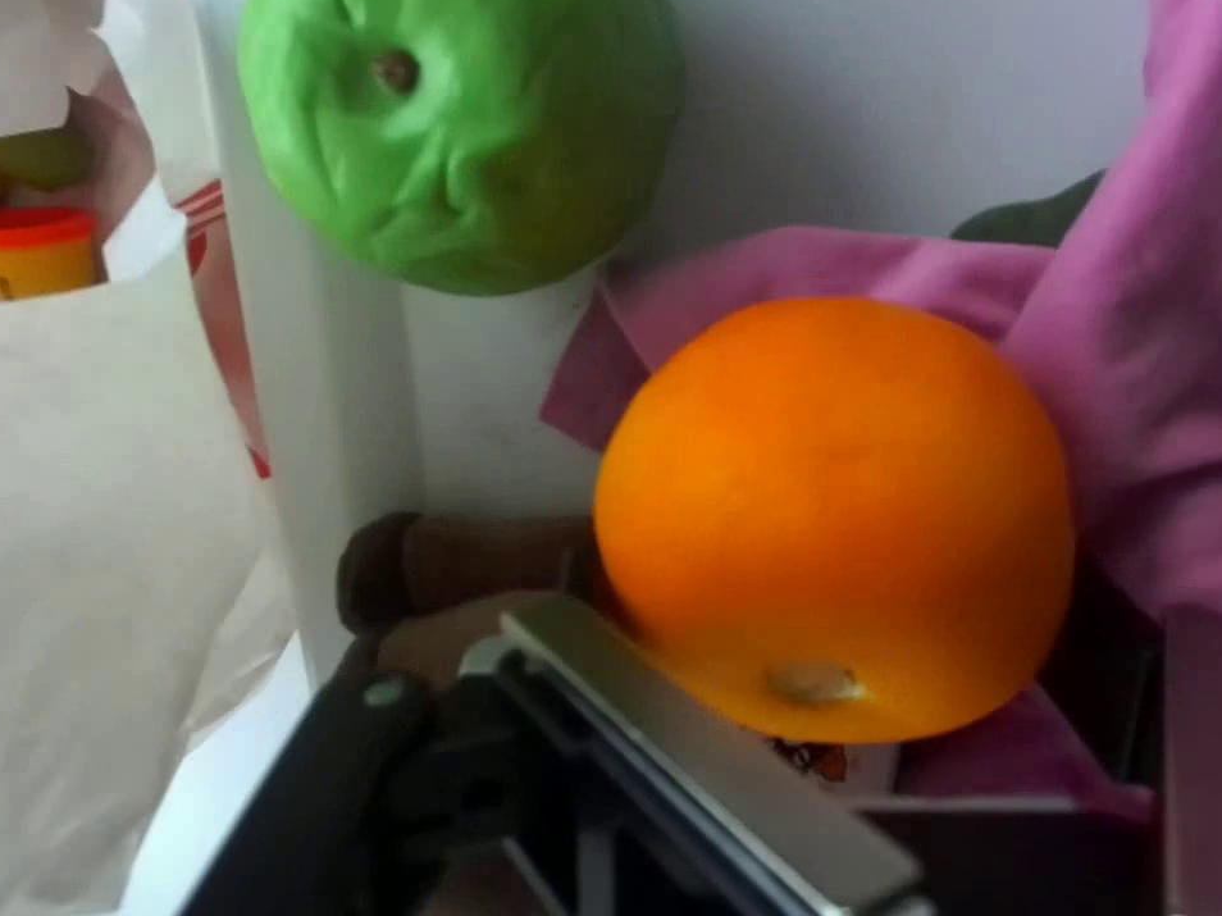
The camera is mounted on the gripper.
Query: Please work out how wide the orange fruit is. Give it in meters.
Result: 0.068
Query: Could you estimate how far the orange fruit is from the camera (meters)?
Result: 0.120
